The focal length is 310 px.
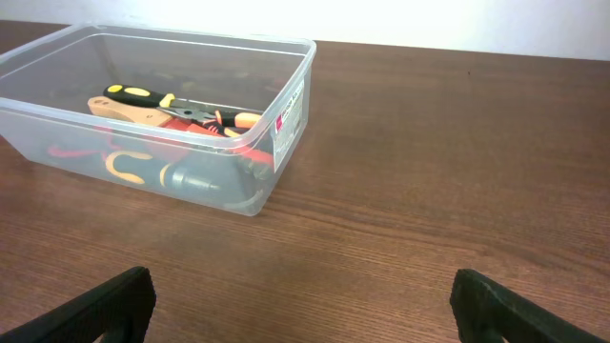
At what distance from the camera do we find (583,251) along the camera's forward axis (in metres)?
0.25

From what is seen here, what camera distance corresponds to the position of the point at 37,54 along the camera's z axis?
34.9 cm

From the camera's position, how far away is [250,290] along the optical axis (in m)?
0.24

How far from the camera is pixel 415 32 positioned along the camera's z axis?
53.9 centimetres

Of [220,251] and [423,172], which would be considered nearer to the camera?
[220,251]

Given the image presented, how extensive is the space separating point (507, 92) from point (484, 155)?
158 millimetres

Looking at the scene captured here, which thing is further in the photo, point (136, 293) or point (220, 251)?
point (220, 251)

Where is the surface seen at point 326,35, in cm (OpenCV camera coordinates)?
(4.6, -25.3, 58.0)

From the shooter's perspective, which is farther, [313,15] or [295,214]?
[313,15]

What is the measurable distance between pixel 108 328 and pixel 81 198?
297mm

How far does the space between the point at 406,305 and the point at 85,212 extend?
11.90 inches

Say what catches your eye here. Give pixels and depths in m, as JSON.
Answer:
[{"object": "container", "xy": [191, 57], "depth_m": 0.389}]

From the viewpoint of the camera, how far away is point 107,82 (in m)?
0.44

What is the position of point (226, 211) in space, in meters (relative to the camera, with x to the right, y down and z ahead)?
(-0.072, 0.039, 0.295)

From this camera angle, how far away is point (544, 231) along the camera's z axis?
267mm

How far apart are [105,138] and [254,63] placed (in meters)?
0.18

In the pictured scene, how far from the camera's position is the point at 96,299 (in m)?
0.07

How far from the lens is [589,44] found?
0.49 m
